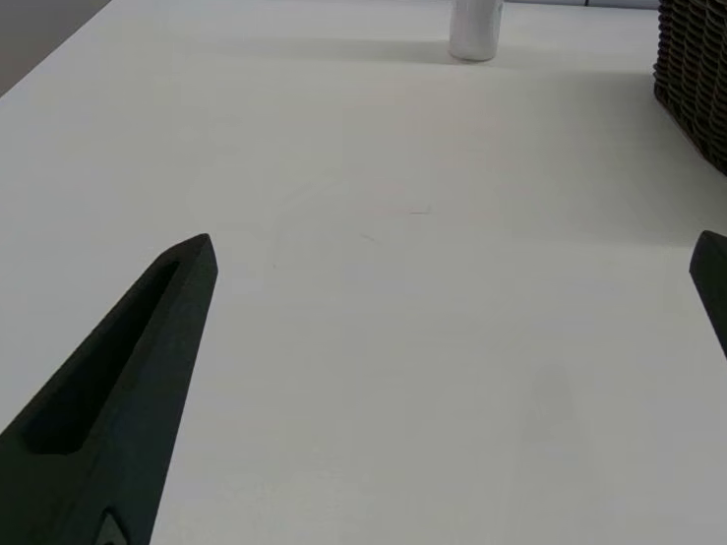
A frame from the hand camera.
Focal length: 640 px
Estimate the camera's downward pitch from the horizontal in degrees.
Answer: 41
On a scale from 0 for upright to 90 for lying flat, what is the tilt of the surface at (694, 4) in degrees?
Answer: 19
